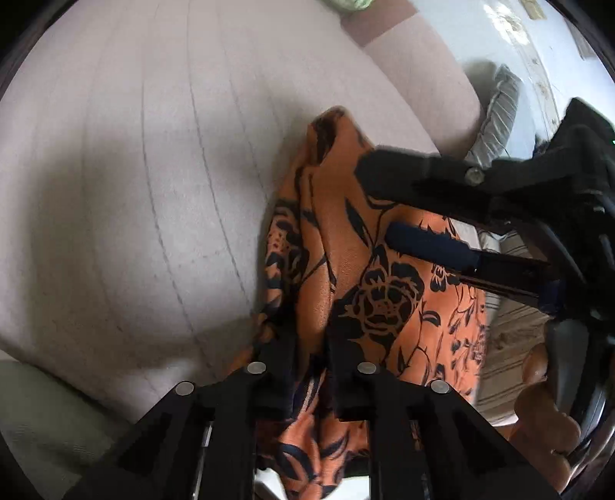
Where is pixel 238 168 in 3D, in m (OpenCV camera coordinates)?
(-0.036, -0.048, 0.111)

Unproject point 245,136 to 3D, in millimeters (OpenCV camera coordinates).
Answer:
(-36, -71, 117)

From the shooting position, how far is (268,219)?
120mm

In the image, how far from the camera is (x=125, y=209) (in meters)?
0.072

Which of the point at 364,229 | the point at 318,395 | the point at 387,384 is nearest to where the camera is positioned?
the point at 387,384

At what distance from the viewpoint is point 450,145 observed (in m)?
0.470

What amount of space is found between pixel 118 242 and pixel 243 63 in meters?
0.150

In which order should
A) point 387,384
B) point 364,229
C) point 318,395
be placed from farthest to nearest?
point 364,229 → point 318,395 → point 387,384

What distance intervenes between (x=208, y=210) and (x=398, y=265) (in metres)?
0.101

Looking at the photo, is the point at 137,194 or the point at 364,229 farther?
the point at 364,229

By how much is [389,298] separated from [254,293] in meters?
0.070

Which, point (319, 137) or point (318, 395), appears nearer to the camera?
point (318, 395)

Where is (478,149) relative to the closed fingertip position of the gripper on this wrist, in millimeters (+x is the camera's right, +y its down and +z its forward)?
(452, -332, 327)

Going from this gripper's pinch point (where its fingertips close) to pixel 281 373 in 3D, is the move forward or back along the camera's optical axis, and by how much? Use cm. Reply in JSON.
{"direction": "back", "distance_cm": 5.5}

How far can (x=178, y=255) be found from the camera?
0.282ft

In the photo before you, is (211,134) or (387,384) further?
(211,134)

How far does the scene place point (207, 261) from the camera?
9.4cm

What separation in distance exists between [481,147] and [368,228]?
610mm

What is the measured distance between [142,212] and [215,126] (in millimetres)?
62

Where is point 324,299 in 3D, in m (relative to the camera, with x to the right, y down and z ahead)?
(0.007, 0.017, 0.103)

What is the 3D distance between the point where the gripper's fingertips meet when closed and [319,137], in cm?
11.6

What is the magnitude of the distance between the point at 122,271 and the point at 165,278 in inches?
0.73

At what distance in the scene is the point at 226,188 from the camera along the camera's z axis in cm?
10.6

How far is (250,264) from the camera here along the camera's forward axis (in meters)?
0.109

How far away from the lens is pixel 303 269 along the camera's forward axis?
108 mm

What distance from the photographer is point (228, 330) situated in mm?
95

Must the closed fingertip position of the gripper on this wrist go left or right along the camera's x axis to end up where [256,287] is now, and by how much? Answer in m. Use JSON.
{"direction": "left", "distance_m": 0.024}
